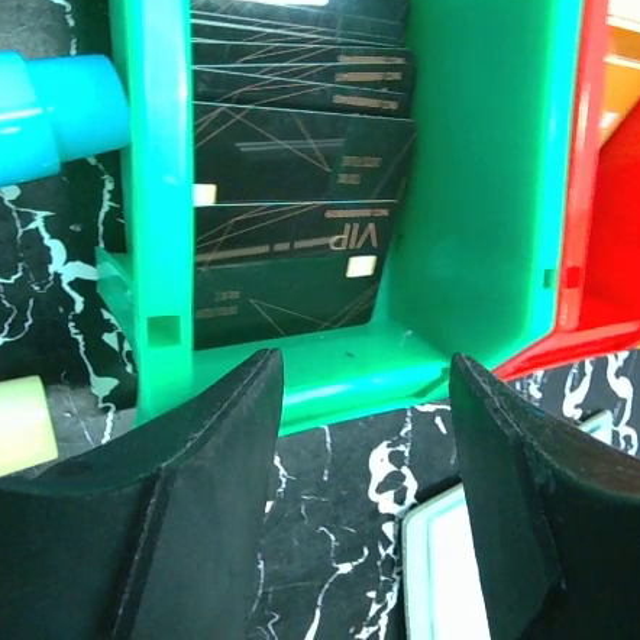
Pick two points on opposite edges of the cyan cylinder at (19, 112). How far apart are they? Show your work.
Physical span ≈ 3.1 cm
Edge pixels: (14, 52), (26, 179)
Span in pixels = √((26 - 14)² + (179 - 52)²) = 128 px
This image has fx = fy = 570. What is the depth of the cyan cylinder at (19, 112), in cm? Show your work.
Depth = focal length × physical span / span in pixels = 570 × 3.1 / 128 = 13.8 cm
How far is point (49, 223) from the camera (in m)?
0.167
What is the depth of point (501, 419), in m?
0.096
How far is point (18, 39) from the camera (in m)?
0.153
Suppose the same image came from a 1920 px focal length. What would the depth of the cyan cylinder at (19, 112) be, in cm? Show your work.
Depth = focal length × physical span / span in pixels = 1920 × 3.1 / 128 = 46.5 cm
